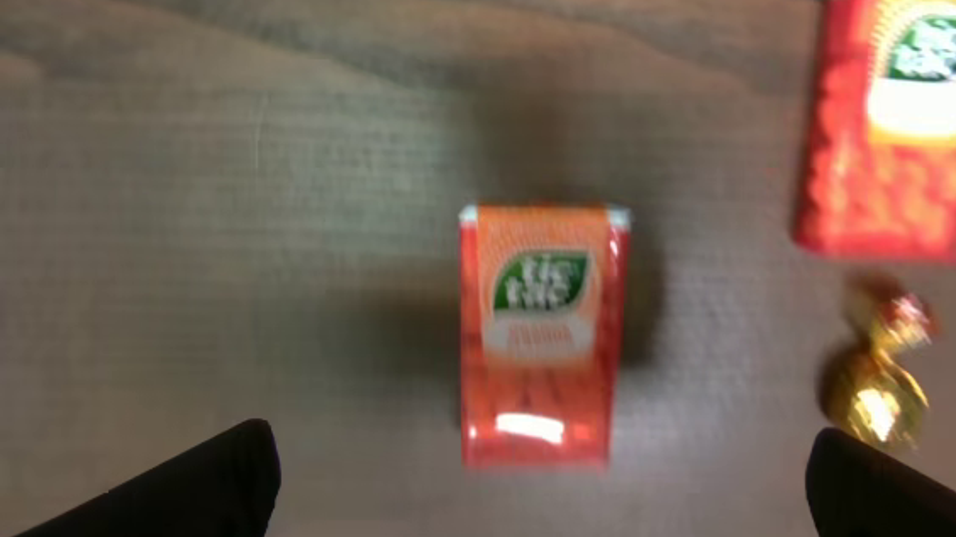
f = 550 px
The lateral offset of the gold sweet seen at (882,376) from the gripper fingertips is 0.089 m right.
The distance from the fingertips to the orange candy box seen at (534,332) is 0.039 m.
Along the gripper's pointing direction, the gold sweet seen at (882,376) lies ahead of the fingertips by 0.049 m.
